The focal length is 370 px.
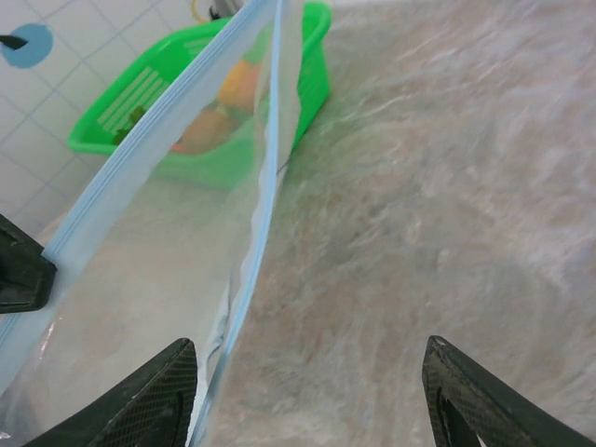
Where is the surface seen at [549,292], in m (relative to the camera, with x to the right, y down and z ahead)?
(0.168, 0.046, 0.243)

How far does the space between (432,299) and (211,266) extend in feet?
0.752

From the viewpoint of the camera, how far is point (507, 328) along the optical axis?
0.795 feet

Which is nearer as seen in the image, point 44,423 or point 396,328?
point 396,328

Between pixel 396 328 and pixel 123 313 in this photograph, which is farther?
pixel 123 313

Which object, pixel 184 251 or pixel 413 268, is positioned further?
pixel 184 251

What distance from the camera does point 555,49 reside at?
1.194 ft

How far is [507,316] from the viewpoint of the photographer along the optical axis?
0.246 meters

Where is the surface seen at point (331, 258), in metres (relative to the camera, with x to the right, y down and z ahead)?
(0.027, 0.031, 0.334)

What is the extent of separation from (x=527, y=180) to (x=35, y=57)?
0.725 metres

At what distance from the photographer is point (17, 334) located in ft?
0.370

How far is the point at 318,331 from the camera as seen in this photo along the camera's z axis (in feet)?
0.977

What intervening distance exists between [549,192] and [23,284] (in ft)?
1.085

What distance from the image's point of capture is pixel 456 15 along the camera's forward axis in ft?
1.534

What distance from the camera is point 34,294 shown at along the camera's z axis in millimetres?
107

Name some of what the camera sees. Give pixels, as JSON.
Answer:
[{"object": "bag", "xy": [219, 102]}]

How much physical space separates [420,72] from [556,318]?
0.315 m

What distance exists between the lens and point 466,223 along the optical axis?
0.298m
